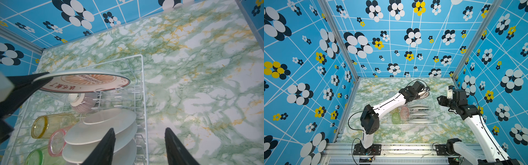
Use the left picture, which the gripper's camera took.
* **range the amber tumbler at x=52, y=125 to the striped bowl at x=84, y=102:** 0.108 metres
* **distance between the spot at pixel x=231, y=80 and the rack at x=143, y=85:** 0.266 metres
* **camera depth of the spot at pixel x=208, y=141:** 0.247 metres
* **more remote of the spot at pixel x=158, y=58 and the rack at x=143, y=85:** the spot at pixel x=158, y=58
* **the amber tumbler at x=52, y=125 distance from viewpoint:** 0.297 metres
